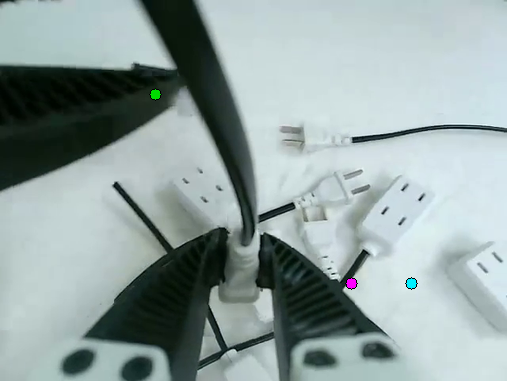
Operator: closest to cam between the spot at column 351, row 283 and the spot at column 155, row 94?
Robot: spot at column 155, row 94
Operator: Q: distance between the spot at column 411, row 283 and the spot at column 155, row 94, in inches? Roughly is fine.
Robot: 7
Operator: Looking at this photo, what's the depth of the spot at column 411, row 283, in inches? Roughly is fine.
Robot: 9
